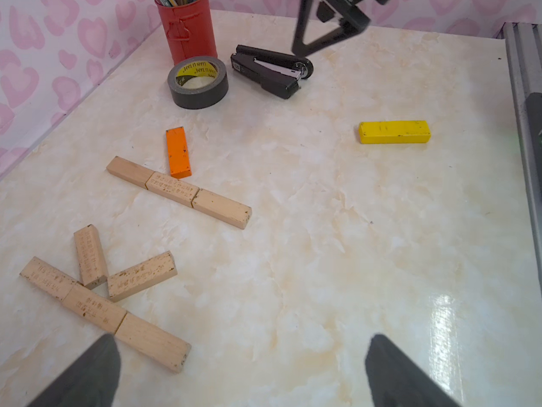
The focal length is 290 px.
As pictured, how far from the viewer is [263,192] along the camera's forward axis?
388 mm

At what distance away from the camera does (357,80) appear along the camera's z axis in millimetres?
503

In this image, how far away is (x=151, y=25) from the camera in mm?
651

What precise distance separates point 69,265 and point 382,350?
0.378m

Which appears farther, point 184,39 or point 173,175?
point 184,39

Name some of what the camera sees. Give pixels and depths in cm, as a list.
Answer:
- red pencil cup [187,30]: 46.6 cm

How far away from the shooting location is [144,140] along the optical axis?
446 mm

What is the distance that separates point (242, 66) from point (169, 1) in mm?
150

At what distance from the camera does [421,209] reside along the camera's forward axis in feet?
1.219

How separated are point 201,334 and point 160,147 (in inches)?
10.67

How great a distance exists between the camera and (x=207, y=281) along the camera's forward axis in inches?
12.92

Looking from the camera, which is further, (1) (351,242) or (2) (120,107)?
(2) (120,107)

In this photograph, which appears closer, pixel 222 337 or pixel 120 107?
pixel 222 337

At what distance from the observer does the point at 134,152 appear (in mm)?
432

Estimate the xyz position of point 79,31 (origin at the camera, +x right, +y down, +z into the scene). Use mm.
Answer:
(-364, -306, 493)

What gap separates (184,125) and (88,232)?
213 millimetres

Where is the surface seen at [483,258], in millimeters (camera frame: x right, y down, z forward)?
(226, 54, 339)

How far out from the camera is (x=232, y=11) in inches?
25.92
